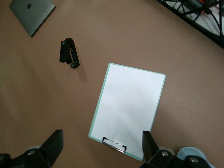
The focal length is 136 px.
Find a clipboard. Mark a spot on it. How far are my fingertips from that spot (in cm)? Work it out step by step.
Where the fingertips would meet: pixel (103, 133), depth ≈ 16.4 cm
Clipboard: pixel (127, 112), depth ≈ 49.6 cm
Forward = object depth − fingertip depth = 49.6 − 16.4 = 33.2 cm
Right of the fingertips ≈ 6.6 cm
Down from the fingertips ≈ 4.1 cm
Distance = √(forward² + right² + down²) = √(33.2² + 6.6² + 4.1²) = 34.1 cm
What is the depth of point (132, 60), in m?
0.517
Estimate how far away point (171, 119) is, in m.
0.445
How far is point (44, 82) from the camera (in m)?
0.656
